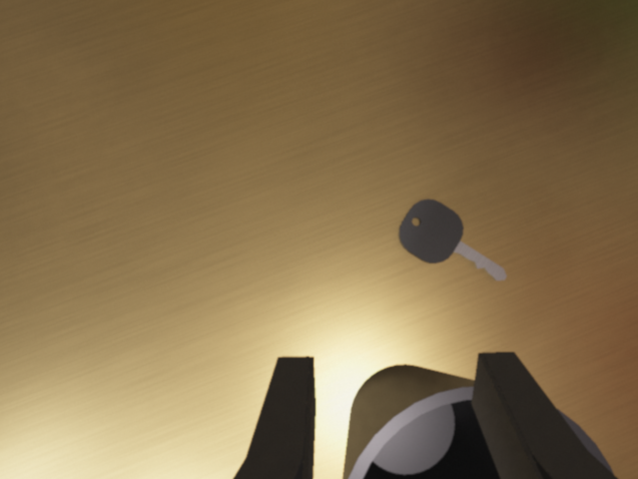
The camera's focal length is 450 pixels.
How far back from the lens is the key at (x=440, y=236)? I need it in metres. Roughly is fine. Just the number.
0.20
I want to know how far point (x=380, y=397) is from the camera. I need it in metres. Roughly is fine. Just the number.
0.14
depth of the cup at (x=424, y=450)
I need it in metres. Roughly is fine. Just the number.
0.19
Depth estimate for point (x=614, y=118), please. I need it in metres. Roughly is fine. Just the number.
0.21
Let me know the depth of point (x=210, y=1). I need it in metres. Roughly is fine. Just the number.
0.22
